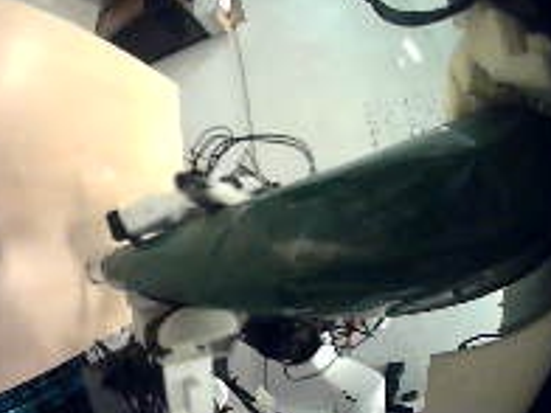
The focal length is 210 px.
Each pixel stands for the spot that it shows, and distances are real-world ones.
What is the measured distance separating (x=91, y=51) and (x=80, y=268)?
20.42 inches

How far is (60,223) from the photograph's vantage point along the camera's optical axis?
25.2cm

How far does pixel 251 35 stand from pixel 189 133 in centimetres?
74.1

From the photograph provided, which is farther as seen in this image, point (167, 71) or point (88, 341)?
point (167, 71)

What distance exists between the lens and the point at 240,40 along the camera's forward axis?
3.544ft

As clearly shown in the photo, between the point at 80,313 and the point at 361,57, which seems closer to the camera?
the point at 80,313

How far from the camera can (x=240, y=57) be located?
108.8cm

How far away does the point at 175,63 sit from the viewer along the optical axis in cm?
115.4

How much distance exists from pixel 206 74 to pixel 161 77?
66.0 centimetres

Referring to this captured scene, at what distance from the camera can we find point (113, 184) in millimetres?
390

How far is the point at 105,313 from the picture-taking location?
330 millimetres

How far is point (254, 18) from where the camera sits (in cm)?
105.4

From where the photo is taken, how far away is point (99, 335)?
303mm

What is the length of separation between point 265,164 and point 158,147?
2.059ft

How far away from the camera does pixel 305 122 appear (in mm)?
1067

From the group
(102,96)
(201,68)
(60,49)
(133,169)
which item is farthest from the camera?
(201,68)

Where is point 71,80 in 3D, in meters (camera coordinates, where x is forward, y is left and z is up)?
(0.257, 0.407, 0.280)

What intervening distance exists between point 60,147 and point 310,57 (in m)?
1.223

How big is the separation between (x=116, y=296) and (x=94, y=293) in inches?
2.62

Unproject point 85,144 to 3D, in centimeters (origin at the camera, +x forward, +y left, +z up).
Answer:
(31.1, 38.9, 13.5)

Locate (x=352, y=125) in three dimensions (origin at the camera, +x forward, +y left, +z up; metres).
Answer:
(1.030, -0.403, 0.399)

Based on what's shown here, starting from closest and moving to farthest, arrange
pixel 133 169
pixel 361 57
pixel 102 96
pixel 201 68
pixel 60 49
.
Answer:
pixel 60 49 < pixel 102 96 < pixel 133 169 < pixel 361 57 < pixel 201 68

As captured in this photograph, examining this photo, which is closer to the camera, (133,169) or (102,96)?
(102,96)
